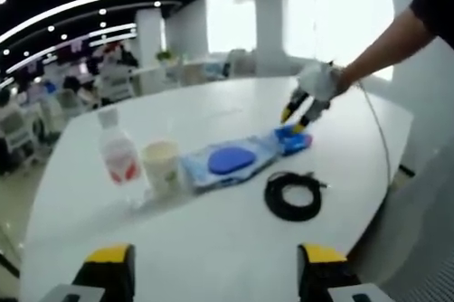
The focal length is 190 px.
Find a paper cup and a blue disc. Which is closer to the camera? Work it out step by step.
Paper cup: pixel (160, 157), depth ≈ 30.4 cm
Blue disc: pixel (226, 160), depth ≈ 40.5 cm
Comparison: 30.4 < 40.5
Answer: paper cup
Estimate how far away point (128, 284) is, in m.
0.080
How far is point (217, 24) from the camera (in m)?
3.553
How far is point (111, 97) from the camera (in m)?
2.718
